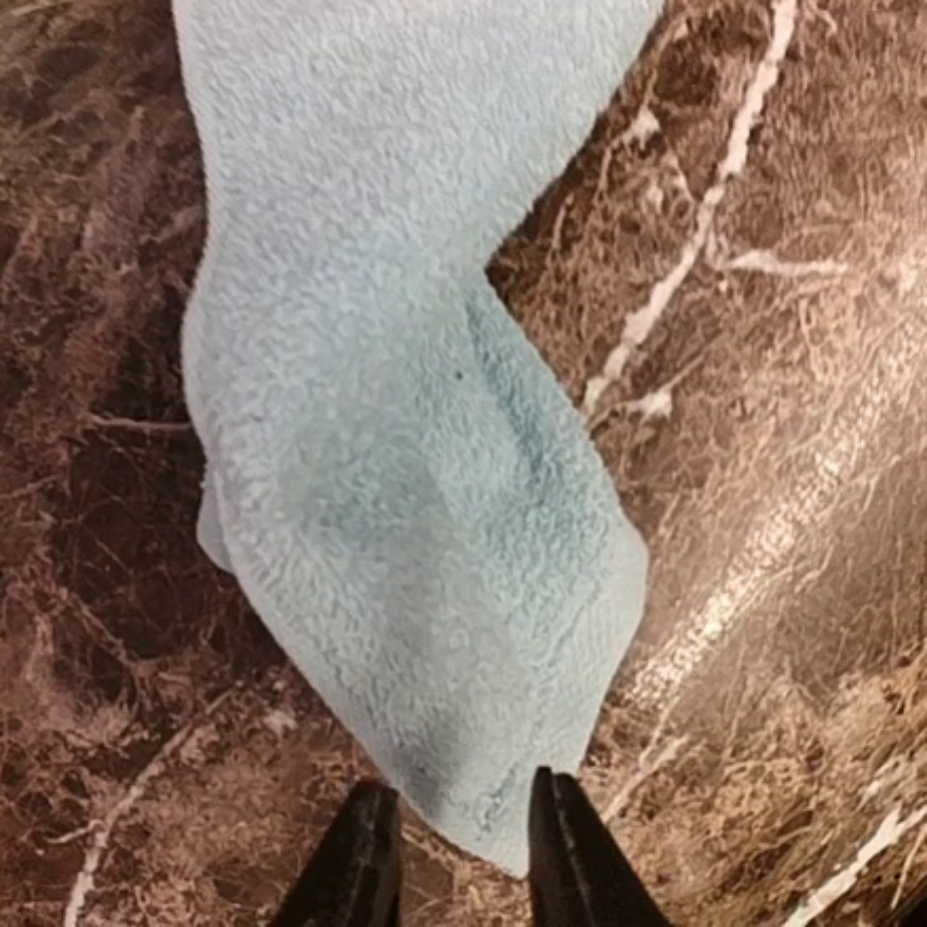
the towel at pixel (398, 72) lateral position vs fingertips: left 13 millimetres
the towel at pixel (398, 72) distance along gripper axis: 88 millimetres
Fingers up or down in cam image for the towel at pixel (398, 72): up
